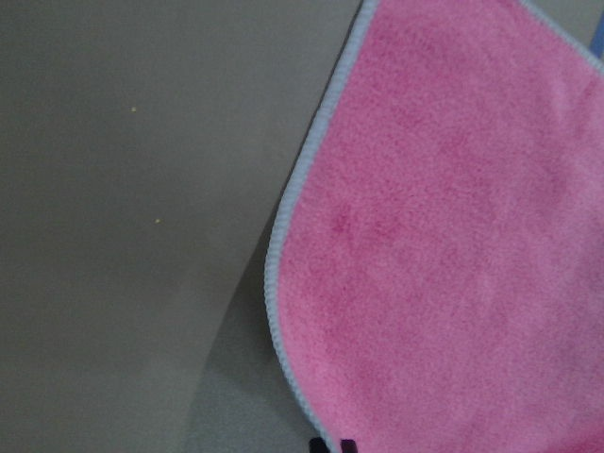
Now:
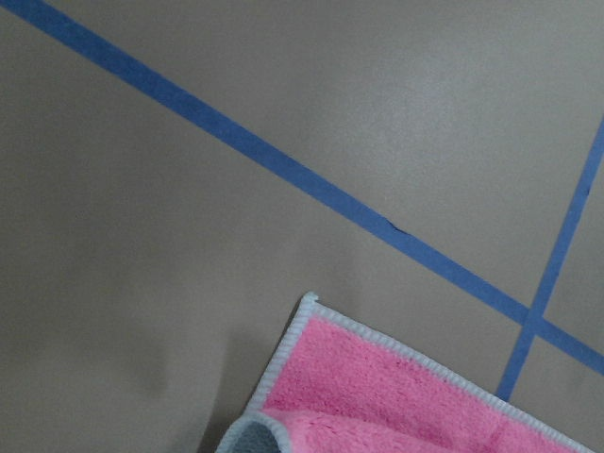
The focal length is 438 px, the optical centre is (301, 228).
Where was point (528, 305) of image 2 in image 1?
out of view
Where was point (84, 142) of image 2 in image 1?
out of view
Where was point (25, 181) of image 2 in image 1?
out of view
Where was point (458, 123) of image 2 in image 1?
out of view
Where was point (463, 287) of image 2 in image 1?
out of view
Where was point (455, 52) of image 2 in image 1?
out of view
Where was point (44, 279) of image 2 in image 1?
out of view
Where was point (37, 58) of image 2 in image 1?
out of view
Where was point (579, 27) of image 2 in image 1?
out of view
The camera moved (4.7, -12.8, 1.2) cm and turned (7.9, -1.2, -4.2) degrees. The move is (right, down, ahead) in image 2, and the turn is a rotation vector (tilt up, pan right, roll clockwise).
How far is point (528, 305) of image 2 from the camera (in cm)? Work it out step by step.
In image 1: out of view, so can't triangulate
Estimated depth ≈ 23.8 cm
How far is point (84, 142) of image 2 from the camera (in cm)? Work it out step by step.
In image 1: out of view, so can't triangulate
Estimated depth ≈ 17.1 cm
